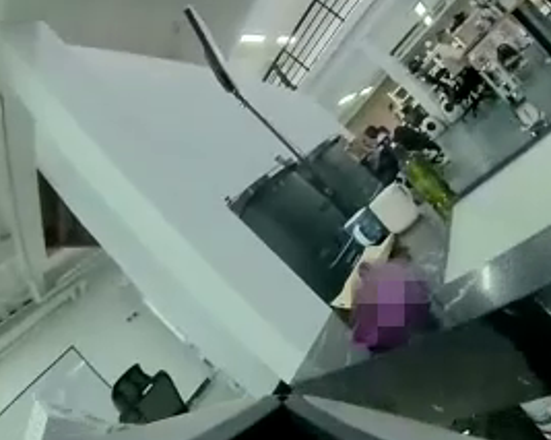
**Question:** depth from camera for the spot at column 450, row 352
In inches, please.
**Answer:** 11.4 inches

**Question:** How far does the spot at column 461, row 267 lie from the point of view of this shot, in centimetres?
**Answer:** 35.9 centimetres

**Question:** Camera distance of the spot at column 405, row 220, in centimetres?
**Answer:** 67.1 centimetres

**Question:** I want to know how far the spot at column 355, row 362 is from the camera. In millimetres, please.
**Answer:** 377 millimetres

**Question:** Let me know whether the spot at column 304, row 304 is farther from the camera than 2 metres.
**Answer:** no

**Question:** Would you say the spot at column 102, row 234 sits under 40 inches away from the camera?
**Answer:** no

